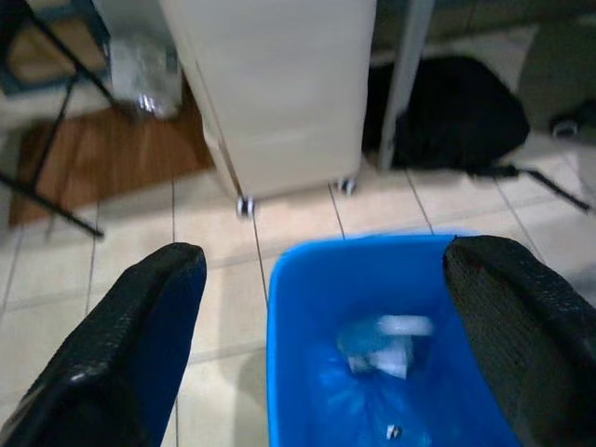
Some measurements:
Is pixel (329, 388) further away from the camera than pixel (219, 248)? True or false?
False.
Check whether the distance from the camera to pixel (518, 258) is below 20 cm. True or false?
True.
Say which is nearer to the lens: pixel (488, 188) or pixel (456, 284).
Pixel (456, 284).
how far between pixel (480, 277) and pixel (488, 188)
~86.4 cm.
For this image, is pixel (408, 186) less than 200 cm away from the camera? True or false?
True.
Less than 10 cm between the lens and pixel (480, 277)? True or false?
True.
